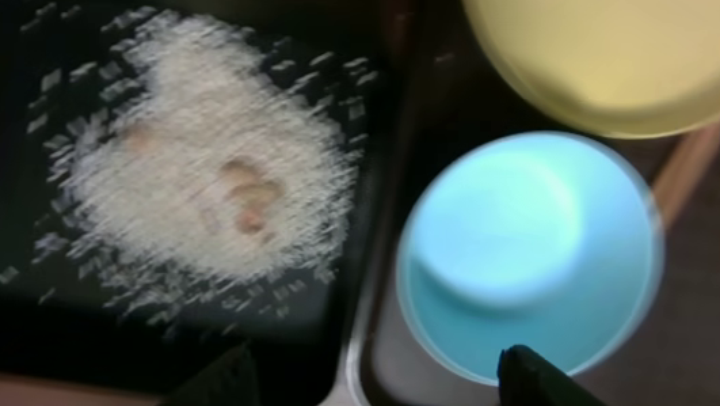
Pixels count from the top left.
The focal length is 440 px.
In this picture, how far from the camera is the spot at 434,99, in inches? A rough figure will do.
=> 9in.
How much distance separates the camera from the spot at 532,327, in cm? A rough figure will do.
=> 23cm.
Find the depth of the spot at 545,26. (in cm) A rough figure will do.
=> 22cm.
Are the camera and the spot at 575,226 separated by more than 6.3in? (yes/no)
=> Yes.
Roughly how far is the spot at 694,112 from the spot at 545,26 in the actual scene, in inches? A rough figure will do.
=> 4in.
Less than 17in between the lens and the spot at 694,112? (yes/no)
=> Yes.
